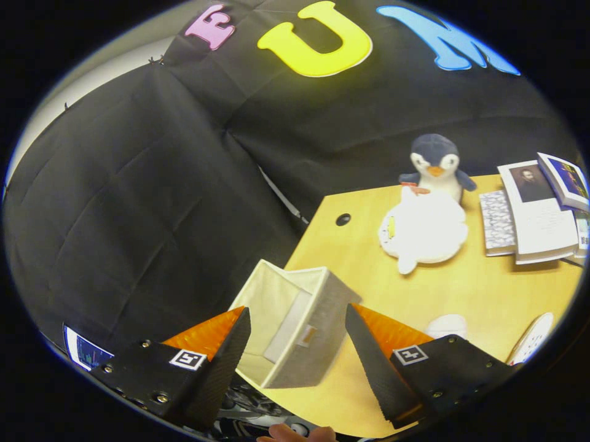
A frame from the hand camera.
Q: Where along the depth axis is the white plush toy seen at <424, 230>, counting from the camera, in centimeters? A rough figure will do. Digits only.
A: 31
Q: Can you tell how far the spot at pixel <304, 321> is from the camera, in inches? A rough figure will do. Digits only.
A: 10
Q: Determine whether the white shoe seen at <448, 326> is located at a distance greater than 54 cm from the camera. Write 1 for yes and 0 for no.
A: 0
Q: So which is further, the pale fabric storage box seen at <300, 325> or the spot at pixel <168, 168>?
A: spot at pixel <168, 168>
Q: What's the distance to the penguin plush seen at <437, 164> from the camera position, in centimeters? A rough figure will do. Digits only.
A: 30
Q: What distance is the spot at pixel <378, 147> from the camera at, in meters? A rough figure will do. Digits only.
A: 0.57
